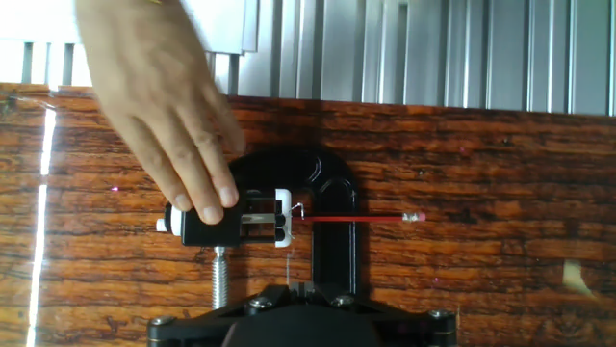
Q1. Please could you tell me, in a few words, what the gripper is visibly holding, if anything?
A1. Nothing that can be seen

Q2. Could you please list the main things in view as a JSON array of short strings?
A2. ["human hand", "black and white pencil sharpener", "red pencil", "black clamp with a metal screw", "brown wood-grain table", "grey ridged metal surface", "black gripper"]

Q3. Give me the range from the camera to the red pencil near 351,219. A rough figure will do.
A3. 40 cm.

Q4. Compare the depth of pixel 267,230 and pixel 506,202. Which is farther?
A4. Pixel 506,202.

Q5. Pixel 420,179 further away than the small black-and-white sharpener near 236,224? Answer yes or no.
A5. Yes.

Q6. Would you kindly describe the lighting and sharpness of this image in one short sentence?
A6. The image is somewhat soft and blurry, with bright glare on the left side.

